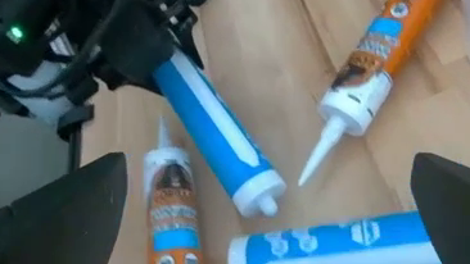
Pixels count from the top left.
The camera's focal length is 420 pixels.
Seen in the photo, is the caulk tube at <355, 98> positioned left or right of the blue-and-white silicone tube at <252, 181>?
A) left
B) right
B) right
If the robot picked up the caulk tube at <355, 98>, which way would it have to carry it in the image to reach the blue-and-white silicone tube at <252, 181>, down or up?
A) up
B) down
B) down
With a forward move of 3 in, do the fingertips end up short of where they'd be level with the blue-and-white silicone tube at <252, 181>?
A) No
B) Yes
B) Yes
